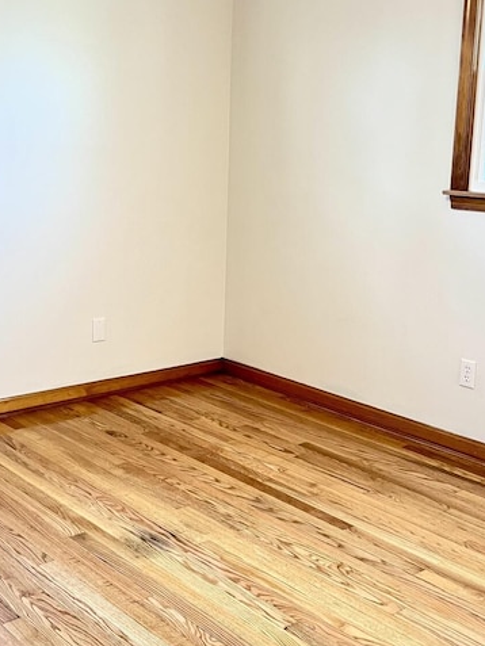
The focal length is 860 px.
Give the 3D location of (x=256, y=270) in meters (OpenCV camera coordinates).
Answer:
(0.08, -0.29, 4.76)

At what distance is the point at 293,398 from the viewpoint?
4591mm

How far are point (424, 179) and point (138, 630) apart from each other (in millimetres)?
2348

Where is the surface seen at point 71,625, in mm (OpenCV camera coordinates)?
(-484, 852, 2435)

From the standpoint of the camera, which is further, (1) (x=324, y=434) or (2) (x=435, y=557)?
(1) (x=324, y=434)

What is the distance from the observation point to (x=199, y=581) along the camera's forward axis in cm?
269

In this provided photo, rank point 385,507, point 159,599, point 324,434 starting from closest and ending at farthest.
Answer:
point 159,599 → point 385,507 → point 324,434

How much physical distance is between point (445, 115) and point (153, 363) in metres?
2.06

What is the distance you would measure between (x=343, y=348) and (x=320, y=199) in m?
0.76

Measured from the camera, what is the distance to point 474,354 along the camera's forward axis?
374cm

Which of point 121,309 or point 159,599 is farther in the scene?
point 121,309

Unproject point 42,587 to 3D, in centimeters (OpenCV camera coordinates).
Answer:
(-61, 80, 263)

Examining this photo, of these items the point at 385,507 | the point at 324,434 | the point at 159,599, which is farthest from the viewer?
the point at 324,434

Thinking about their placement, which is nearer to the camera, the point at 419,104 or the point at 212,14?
the point at 419,104

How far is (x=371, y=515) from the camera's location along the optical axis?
10.5 ft

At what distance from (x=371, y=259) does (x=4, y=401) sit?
6.23ft

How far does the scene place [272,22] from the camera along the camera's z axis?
4.46 m

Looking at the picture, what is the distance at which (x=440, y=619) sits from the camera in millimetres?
2527

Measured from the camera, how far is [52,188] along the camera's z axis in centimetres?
414

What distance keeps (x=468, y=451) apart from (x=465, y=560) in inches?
38.4

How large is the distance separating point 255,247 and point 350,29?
4.19ft

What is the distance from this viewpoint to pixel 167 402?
14.7ft

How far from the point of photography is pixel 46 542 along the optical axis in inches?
115
